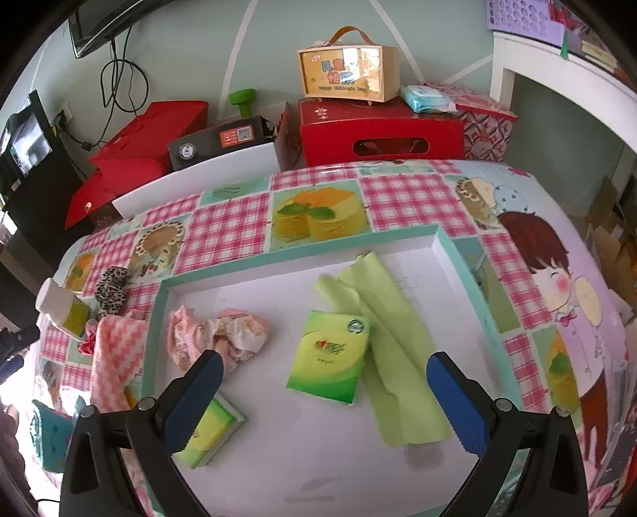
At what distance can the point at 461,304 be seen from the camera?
19.1 centimetres

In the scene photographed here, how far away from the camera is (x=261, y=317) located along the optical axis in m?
0.193

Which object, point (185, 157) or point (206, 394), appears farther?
point (185, 157)

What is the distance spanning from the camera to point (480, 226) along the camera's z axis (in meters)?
0.244

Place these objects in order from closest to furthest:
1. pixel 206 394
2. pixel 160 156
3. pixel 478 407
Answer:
pixel 478 407, pixel 206 394, pixel 160 156

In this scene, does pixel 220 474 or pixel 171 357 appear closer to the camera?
pixel 220 474

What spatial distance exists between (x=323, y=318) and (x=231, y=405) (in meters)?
0.102

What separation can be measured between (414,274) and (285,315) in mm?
123

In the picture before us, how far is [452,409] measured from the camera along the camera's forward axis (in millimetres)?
75

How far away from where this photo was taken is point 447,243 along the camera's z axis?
0.205 metres

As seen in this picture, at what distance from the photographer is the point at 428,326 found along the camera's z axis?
0.617 feet

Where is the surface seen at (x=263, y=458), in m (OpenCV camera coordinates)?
(-0.044, 0.133, 0.143)

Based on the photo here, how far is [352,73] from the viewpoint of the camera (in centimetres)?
36.2

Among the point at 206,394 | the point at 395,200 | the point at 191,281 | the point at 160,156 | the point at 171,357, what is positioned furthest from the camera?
the point at 160,156

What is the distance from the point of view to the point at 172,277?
8.54 inches

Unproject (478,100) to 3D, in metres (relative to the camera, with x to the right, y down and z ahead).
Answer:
(0.380, -0.442, 0.383)

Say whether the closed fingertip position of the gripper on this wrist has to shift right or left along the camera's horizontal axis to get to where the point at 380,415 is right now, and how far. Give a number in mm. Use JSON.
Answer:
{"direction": "right", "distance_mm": 41}

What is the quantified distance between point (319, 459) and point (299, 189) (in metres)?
0.304

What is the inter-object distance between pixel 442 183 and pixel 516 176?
0.172m

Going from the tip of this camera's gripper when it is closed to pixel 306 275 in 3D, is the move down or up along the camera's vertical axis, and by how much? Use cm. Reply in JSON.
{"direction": "up", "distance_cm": 4.1}

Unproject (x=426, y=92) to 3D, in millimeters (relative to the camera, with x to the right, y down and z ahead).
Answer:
(217, -394, 364)

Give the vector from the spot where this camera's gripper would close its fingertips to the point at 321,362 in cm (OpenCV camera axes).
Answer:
(-0.2, 1.9, 3.0)

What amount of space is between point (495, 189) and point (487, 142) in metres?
0.292

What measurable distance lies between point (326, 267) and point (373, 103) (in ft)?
1.414

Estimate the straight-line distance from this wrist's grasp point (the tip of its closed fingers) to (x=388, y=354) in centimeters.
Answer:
6.3

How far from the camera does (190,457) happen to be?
4.98 inches

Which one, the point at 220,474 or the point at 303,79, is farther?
the point at 303,79
